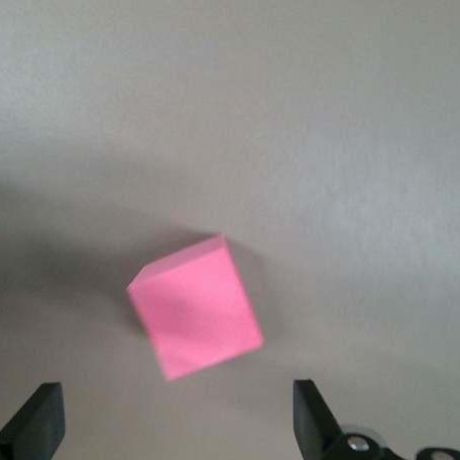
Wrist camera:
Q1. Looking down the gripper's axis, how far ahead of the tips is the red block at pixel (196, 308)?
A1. Estimated 0.056 m.

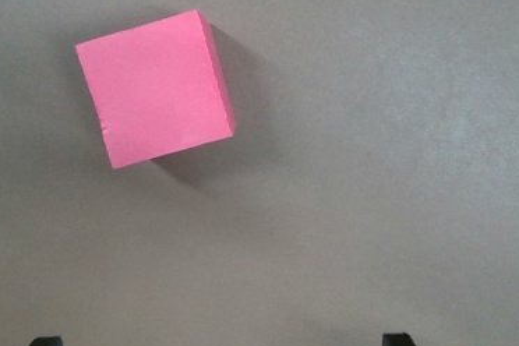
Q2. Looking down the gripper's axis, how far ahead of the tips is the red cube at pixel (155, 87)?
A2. Estimated 0.093 m.

